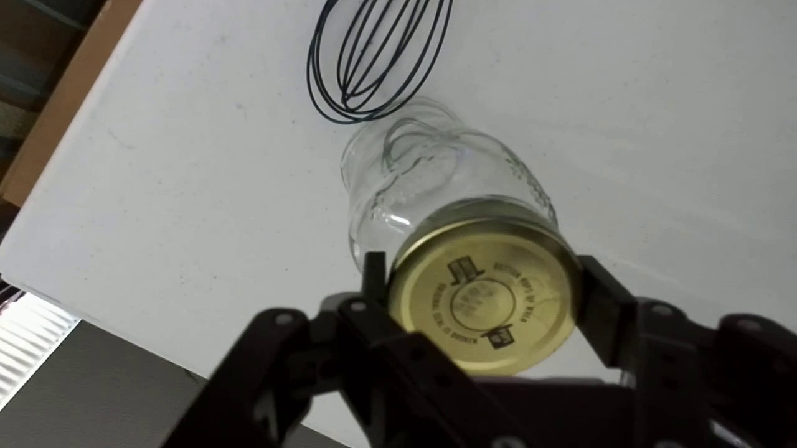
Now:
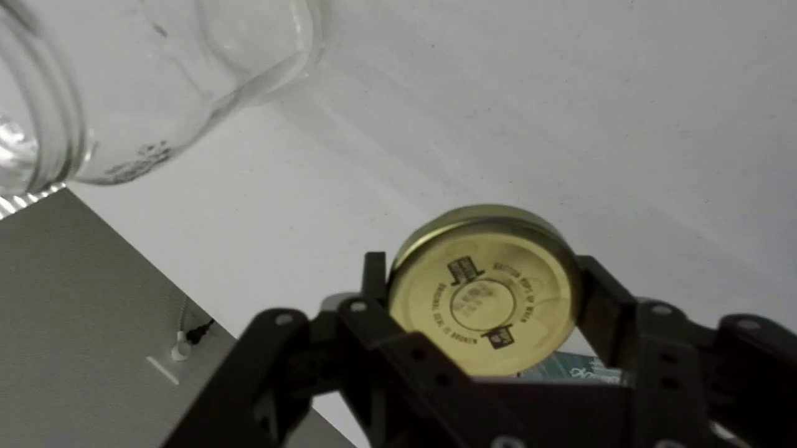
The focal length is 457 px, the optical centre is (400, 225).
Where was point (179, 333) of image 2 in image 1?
out of view
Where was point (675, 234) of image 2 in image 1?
[728, 242]
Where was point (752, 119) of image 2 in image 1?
[759, 155]
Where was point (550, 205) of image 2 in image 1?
[643, 248]
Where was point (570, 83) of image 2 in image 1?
[646, 160]
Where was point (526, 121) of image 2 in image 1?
[619, 193]
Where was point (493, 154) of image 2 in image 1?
[598, 222]
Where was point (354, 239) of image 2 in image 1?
hidden
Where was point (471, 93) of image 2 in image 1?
[579, 184]
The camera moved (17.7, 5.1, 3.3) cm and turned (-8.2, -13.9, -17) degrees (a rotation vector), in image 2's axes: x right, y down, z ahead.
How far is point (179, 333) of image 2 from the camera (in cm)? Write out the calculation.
In image 1: out of view, so can't triangulate
Depth ≈ 83.0 cm
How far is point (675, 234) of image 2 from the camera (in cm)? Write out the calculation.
In image 1: (728, 242)
Lens distortion: small
Without the rotation = (728, 242) rotated by (8.2, 13.9, 17) degrees = (913, 310)
Parallax in x = 913 − 675 = 238 px
Pixels from centre = 913 − 400 = 513 px
Depth = (focal length × move right − pixels from centre × move ahead) ÷ parallax = (457 × 17.7 − 513 × 3.3) ÷ 238 = (8088.9 − 1692.9) ÷ 238 = 6396 ÷ 238 = 26.9 cm
